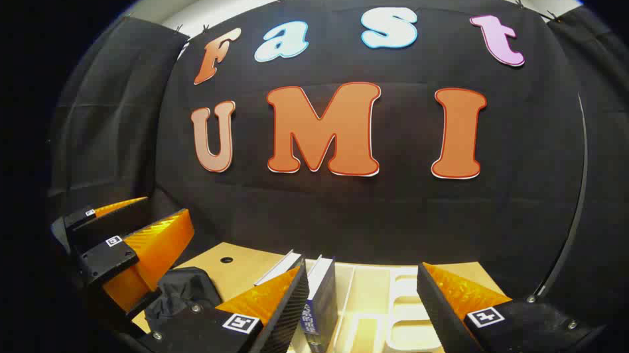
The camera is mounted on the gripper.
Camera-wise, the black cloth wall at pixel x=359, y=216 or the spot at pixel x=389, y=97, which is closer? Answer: the spot at pixel x=389, y=97
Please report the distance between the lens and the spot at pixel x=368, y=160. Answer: 57.8 centimeters
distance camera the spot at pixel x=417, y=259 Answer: 62.0 centimeters
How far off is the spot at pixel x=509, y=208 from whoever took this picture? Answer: 45.3 centimeters
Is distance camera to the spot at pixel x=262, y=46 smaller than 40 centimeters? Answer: nope
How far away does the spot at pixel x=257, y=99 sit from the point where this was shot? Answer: 66.4 centimeters
